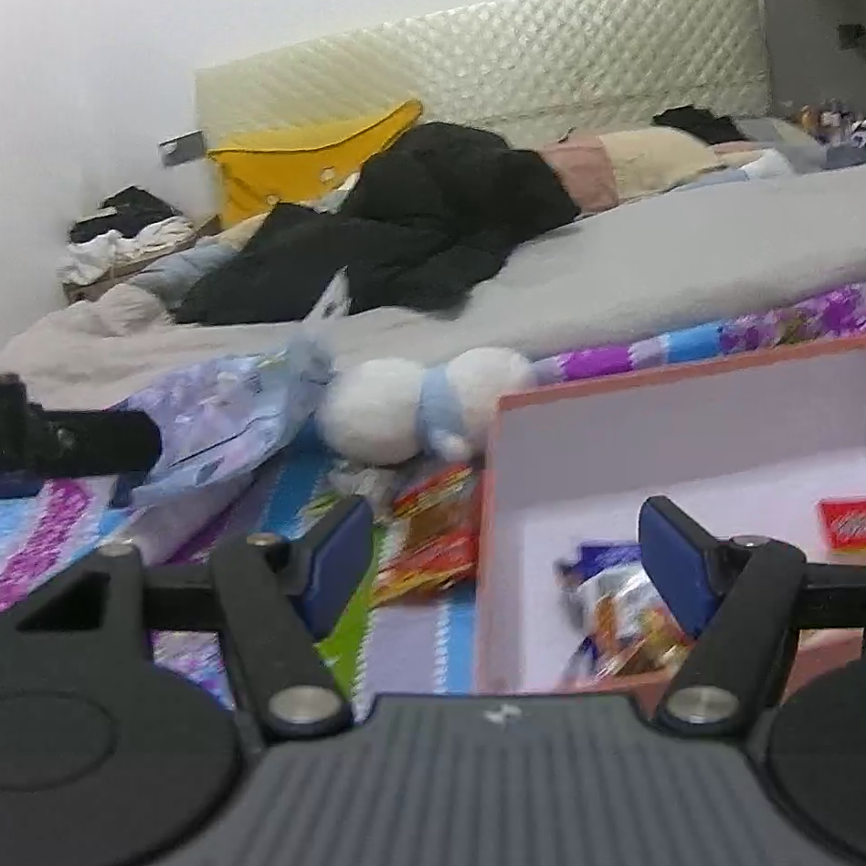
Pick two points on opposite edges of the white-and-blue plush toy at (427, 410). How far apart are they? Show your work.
Real span ≈ 8.6 cm
Opposite edges: (422, 366), (432, 453)
Span in pixels = √((432 - 422)² + (453 - 366)²) = 88 px
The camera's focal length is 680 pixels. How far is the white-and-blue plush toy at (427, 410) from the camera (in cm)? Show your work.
Depth = focal length · real span / span in pixels = 680 · 8.6 / 88 = 66.5 cm
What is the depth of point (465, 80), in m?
1.913
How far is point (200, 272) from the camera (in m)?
1.190
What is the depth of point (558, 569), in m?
0.467
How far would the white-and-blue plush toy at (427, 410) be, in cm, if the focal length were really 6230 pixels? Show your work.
Depth = focal length · real span / span in pixels = 6230 · 8.6 / 88 = 608.8 cm
